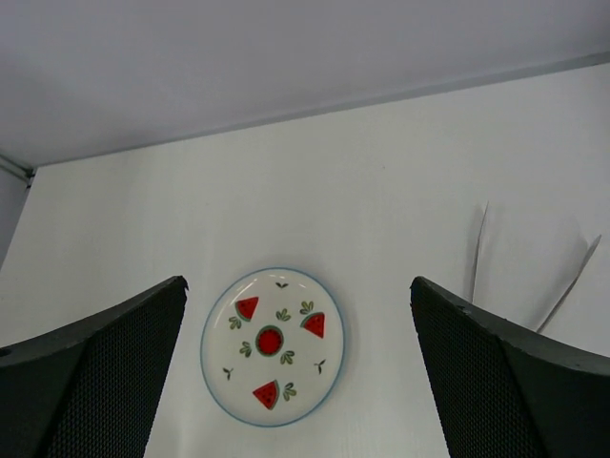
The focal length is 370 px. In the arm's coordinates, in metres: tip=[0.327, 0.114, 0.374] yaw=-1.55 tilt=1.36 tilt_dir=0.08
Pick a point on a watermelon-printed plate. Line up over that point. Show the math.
Watermelon-printed plate: at (272, 339)
Spot straight below the gripper: (383, 379)
Error right in the image ≈ -0.144 m
Error up in the image ≈ 0.055 m
Image right, in the arm's axes = (cos(yaw), sin(yaw)) = (cos(-1.55), sin(-1.55)) = (0.021, -1.000)
Image up, in the arm's axes = (-sin(yaw), cos(yaw)) = (1.000, 0.021)
Move = error right × image right + error up × image up = -0.144 × (0.021, -1.000) + 0.055 × (1.000, 0.021) = (0.052, 0.145) m
New position = tip + move = (0.327, 0.114) + (0.052, 0.145) = (0.379, 0.259) m
Distance to move = √(0.052² + 0.145²) = 0.154 m
Already lined up (within 0.02 m)? 0.154 ≥ 0.02, so no
